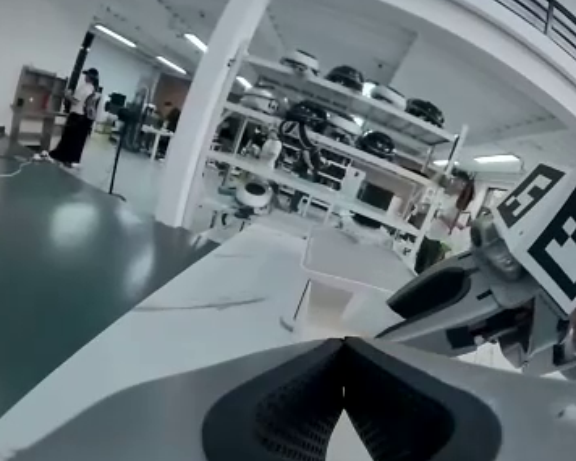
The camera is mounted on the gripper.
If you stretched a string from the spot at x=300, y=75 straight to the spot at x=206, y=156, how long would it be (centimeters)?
My estimate is 102.5 cm.
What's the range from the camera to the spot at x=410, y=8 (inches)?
50.9 in.
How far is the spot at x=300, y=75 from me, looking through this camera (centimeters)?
I'd estimate 169.0 cm.
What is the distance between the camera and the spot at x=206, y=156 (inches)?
Depth: 81.2 in.
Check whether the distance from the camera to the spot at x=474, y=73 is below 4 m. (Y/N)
Y.
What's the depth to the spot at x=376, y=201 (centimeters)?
It's 265.9 cm away.
